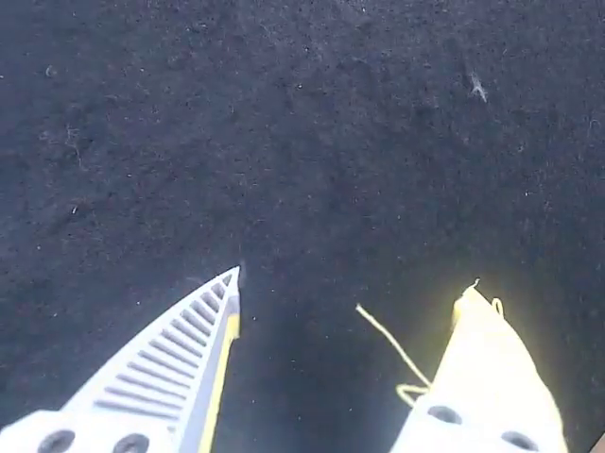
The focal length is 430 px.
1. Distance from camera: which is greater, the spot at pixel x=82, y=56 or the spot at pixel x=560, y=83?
the spot at pixel x=560, y=83
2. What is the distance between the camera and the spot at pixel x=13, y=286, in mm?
165 millimeters
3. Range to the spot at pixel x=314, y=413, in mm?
179 millimeters
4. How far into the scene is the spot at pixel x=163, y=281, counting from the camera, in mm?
176 millimeters
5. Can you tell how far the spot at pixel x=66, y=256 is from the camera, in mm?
171 millimeters
